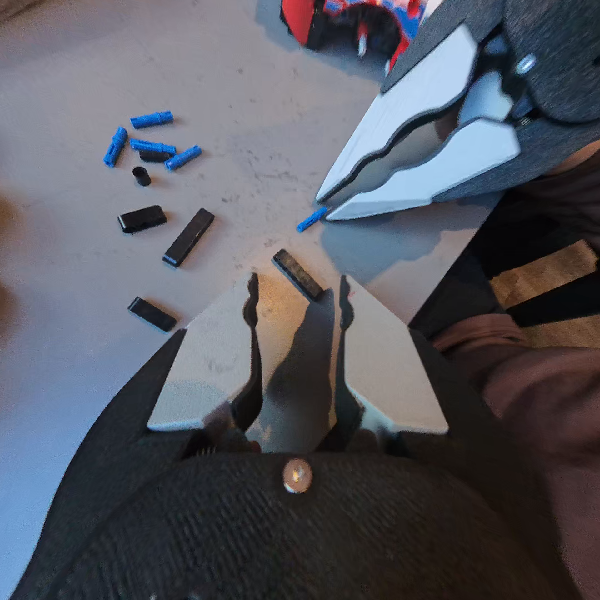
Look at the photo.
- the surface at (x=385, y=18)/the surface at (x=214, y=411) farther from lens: The surface at (x=385, y=18)
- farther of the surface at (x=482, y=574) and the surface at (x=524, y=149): The surface at (x=524, y=149)
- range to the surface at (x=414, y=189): 5.5 inches
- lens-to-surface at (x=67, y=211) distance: 5.3 inches
